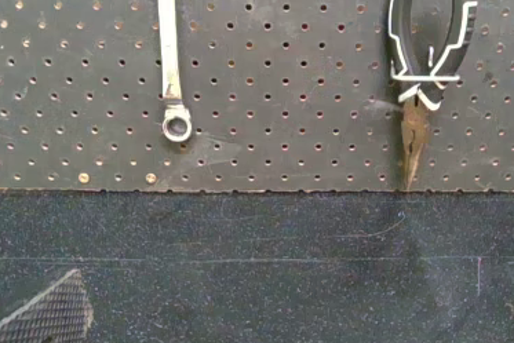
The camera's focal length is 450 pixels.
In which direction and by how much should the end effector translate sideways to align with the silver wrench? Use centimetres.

10.0 centimetres left

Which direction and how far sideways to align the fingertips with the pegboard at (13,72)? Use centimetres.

21.5 centimetres left

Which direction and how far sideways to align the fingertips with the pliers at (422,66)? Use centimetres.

7.9 centimetres right

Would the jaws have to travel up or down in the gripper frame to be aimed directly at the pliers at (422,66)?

Down

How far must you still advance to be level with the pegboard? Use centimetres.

About 21.8 centimetres

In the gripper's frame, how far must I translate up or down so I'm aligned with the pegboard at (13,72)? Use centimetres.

3.2 centimetres down

